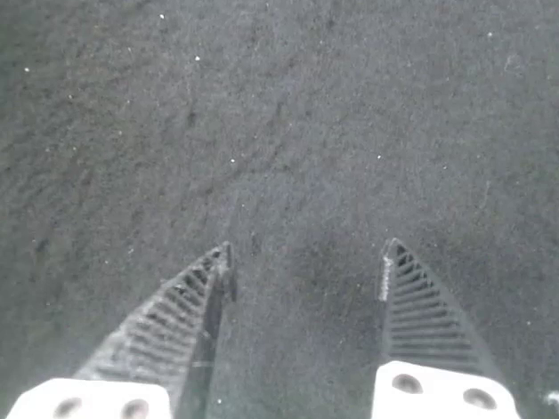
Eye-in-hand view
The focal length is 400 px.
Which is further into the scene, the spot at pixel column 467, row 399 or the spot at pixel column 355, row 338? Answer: The spot at pixel column 355, row 338
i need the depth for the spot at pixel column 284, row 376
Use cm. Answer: Approximately 15.6 centimeters
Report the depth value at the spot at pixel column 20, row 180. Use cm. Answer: Approximately 16.3 centimeters
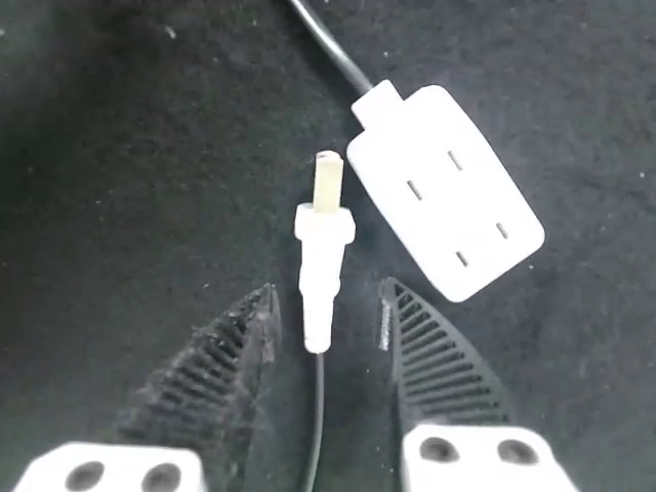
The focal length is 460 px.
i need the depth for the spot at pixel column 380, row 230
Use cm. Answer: Approximately 13.6 centimeters
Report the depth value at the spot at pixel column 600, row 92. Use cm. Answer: Approximately 13.3 centimeters
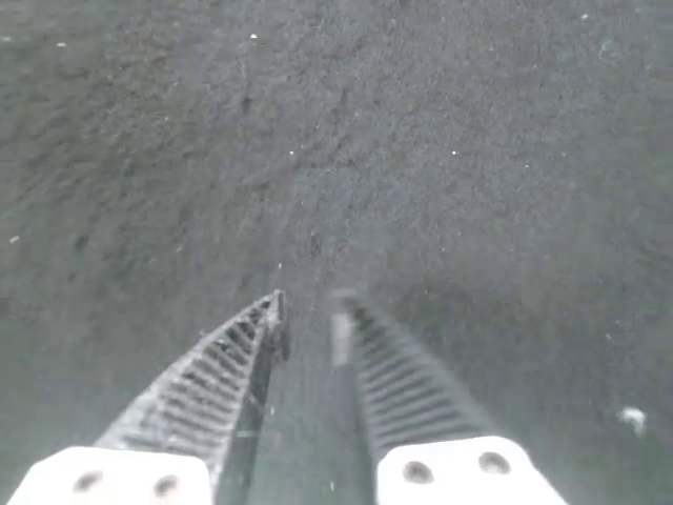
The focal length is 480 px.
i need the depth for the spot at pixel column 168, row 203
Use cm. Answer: Approximately 17.5 centimeters
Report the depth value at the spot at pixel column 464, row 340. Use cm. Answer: Approximately 17.0 centimeters
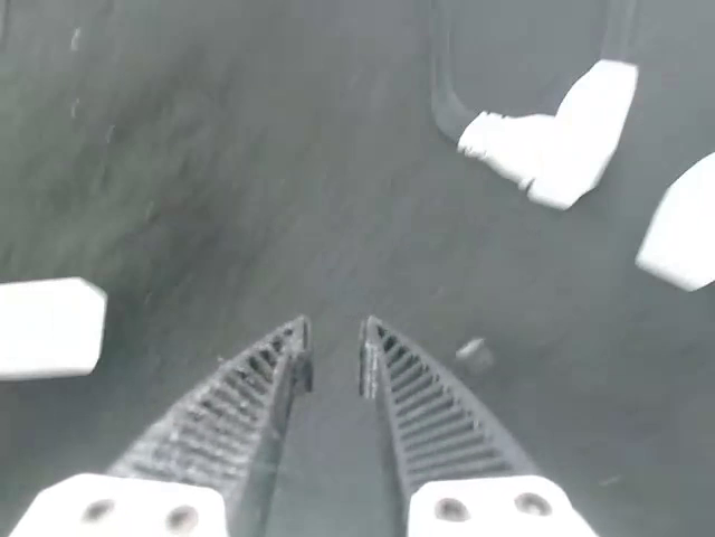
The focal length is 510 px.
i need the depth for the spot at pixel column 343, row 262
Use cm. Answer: Approximately 21.3 centimeters
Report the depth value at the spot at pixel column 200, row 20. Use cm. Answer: Approximately 25.9 centimeters
